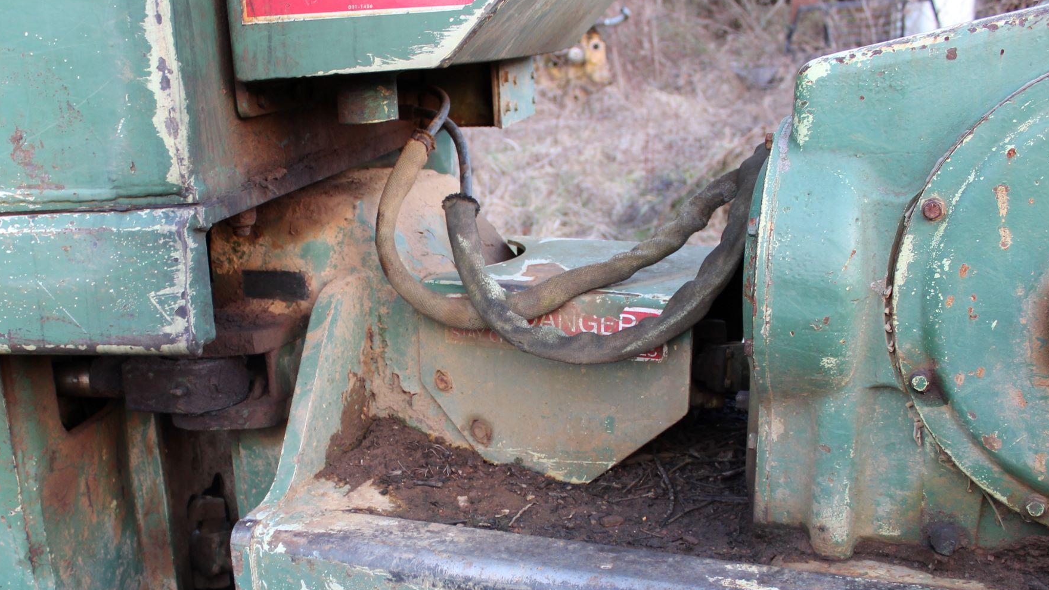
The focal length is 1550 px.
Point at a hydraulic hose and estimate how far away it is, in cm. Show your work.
Position in the image: (546, 288)
Opposite edges: (376, 238), (703, 226)
Span in pixels = √((703 − 376)² + (238 − 226)²) = 327 px
Actual span ≈ 34.5 cm
Depth = focal length × actual span ÷ span in pixels = 1550 × 34.5 ÷ 327 = 163.5 cm
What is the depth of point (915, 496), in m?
1.422
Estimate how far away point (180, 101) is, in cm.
144.3
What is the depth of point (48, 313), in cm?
150.0
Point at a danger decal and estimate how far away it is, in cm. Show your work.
Position in the image: (572, 326)
Opposite edges: (449, 332), (660, 314)
Span in pixels = √((660 − 449)² + (332 − 314)²) = 212 px
Actual span ≈ 22.5 cm
Depth = focal length × actual span ÷ span in pixels = 1550 × 22.5 ÷ 212 = 164.5 cm
